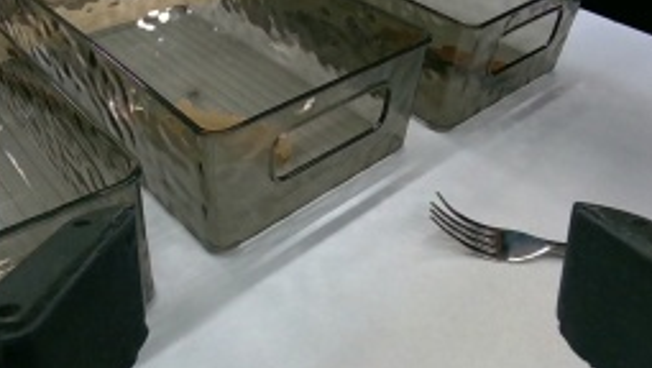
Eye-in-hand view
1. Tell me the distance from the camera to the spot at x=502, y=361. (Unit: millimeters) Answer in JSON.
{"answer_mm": 244}
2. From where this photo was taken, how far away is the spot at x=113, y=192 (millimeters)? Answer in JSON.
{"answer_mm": 198}
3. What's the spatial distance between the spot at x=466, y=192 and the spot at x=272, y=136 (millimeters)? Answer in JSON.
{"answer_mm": 135}
